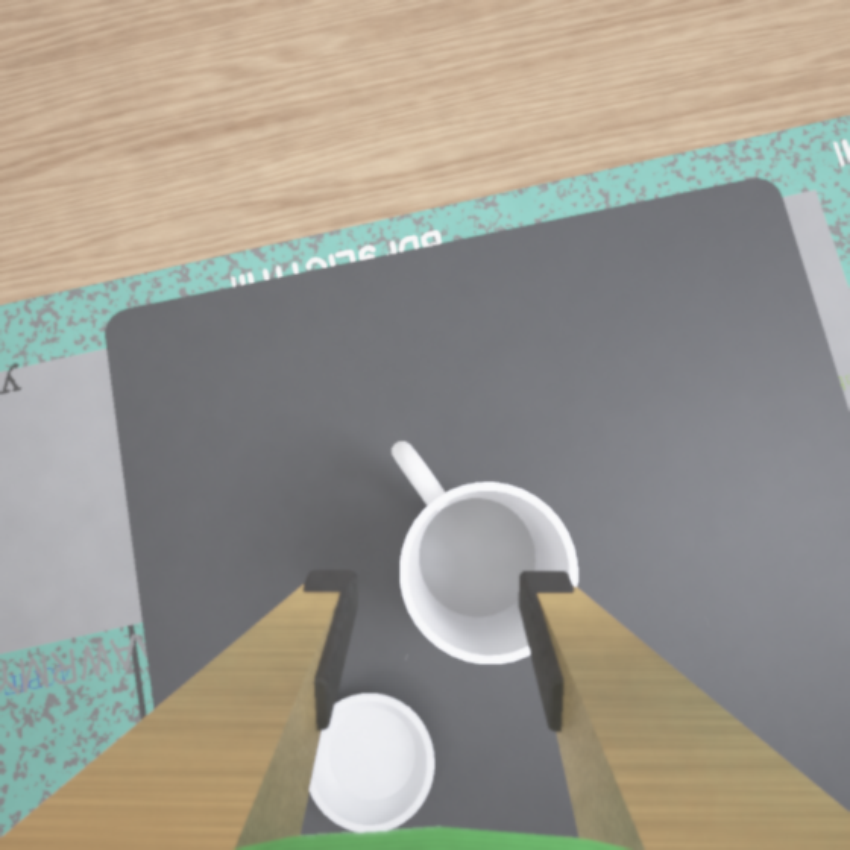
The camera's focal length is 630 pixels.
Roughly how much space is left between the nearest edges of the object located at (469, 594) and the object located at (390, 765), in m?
0.053
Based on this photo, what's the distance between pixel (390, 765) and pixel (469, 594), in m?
0.105
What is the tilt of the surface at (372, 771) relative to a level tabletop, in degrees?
0
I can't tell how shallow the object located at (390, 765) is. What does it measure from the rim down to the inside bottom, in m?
0.013
